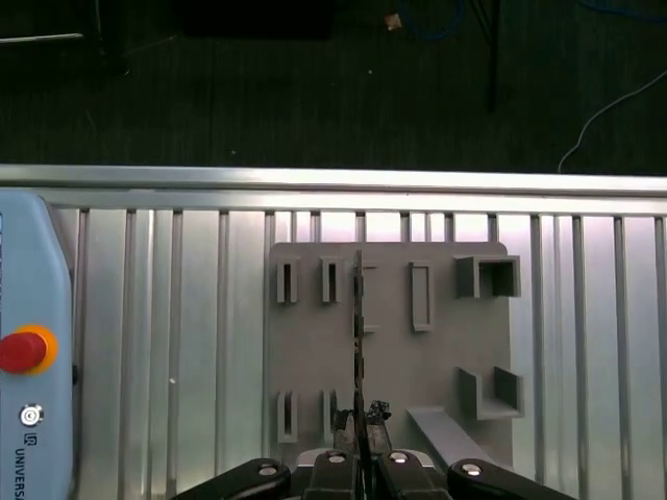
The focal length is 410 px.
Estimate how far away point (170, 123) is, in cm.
116.4
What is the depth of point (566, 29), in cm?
128.3
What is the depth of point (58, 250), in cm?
32.2
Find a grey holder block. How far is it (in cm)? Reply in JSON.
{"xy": [503, 403], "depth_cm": 33.0}
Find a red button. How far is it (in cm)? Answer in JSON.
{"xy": [22, 349], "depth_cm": 29.2}
